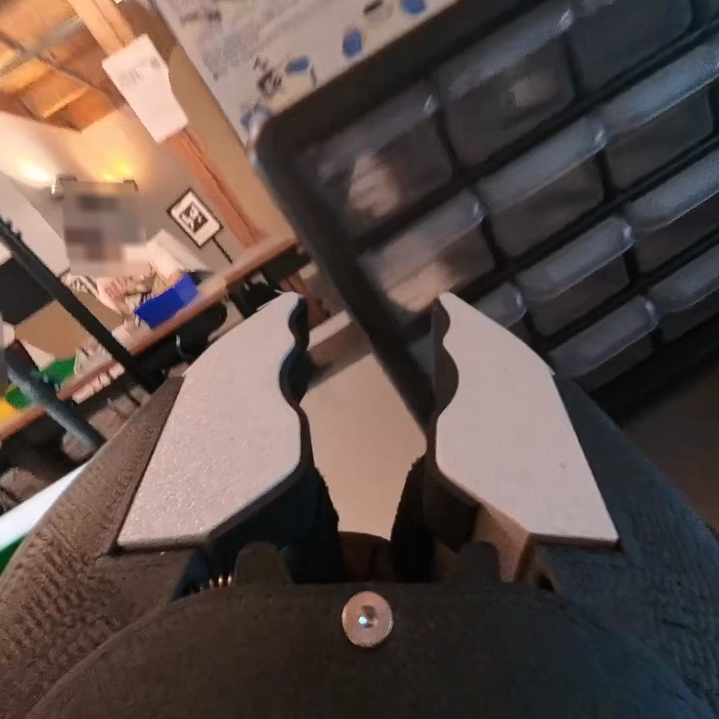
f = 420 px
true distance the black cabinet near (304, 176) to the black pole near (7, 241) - 1.53 meters
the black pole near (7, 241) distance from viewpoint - 1.25 meters
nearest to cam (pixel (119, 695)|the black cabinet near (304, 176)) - pixel (119, 695)
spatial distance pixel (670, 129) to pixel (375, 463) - 0.26 meters
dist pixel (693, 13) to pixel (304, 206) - 0.18 meters
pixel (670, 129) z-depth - 0.18 meters
